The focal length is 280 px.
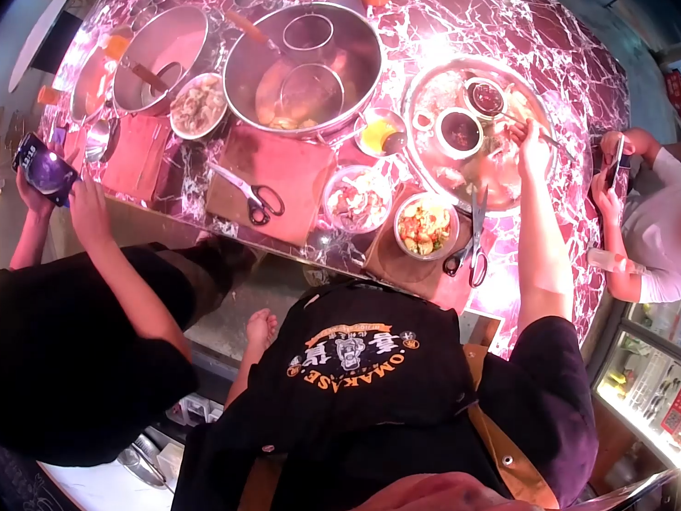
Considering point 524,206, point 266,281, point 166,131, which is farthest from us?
point 266,281

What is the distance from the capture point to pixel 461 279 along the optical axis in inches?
24.92

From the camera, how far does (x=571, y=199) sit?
58.4cm

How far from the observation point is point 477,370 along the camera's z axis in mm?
245

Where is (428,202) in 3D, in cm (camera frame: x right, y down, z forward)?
(18.3, -11.1, 55.9)

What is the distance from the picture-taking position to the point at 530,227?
1.313 ft

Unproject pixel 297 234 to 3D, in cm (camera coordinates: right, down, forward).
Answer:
(-10.1, -4.8, 65.1)

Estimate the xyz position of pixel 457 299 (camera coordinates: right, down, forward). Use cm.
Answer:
(28.3, 10.8, 63.7)

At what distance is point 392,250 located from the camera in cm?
64.0

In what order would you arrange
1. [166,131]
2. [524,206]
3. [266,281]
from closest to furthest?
[524,206] → [166,131] → [266,281]

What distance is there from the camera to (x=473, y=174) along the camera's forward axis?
624 millimetres

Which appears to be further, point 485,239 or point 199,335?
point 199,335

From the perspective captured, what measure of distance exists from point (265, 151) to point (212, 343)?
1.391 metres

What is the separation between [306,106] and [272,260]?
96.0 centimetres

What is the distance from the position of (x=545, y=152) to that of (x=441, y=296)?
0.408 m

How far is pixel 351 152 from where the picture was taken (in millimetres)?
626

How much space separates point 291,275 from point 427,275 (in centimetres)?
95.7

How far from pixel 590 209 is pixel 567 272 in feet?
1.552

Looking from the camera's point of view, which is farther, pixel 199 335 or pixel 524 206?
pixel 199 335

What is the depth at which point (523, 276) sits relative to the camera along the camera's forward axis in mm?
395

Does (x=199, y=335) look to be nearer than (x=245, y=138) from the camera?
No

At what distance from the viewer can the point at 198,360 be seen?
1.476 m

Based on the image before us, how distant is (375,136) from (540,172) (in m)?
0.362
